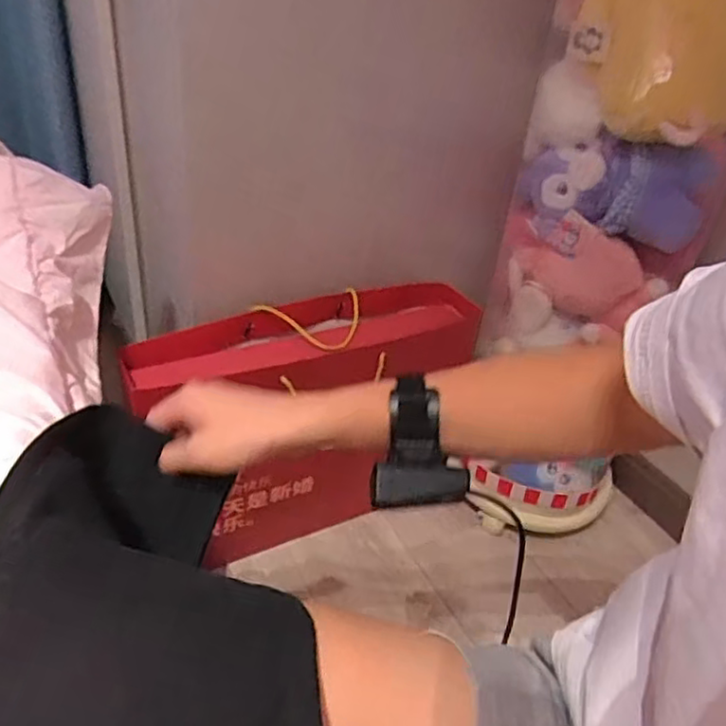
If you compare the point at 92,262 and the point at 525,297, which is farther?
the point at 525,297

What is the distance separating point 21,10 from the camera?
1172 mm

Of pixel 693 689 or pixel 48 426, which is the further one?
pixel 48 426

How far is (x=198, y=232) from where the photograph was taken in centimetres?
110.0

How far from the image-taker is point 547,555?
107.7 centimetres

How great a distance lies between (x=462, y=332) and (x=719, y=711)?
698mm

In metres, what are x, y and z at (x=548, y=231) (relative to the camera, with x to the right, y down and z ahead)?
(0.234, -0.166, 0.831)

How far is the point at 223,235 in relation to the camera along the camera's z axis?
1.117m

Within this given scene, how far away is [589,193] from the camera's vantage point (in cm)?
78.5

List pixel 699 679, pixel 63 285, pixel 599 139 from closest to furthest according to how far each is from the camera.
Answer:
pixel 699 679, pixel 63 285, pixel 599 139

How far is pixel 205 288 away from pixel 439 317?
43.8 centimetres

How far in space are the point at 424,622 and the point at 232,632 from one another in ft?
2.089

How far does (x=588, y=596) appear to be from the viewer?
3.376ft

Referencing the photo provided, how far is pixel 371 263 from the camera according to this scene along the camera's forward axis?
3.990ft

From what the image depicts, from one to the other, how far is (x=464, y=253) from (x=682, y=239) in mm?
471

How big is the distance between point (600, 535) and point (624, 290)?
0.459 m

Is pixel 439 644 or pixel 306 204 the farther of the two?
pixel 306 204

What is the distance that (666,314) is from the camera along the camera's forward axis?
336 millimetres

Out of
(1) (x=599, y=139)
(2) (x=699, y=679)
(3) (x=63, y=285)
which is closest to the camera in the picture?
(2) (x=699, y=679)

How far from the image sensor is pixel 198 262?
3.738ft

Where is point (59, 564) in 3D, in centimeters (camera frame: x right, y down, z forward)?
(-16.7, 11.1, 36.3)

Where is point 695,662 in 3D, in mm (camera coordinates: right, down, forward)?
(144, 130, 286)

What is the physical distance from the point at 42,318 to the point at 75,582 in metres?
0.315
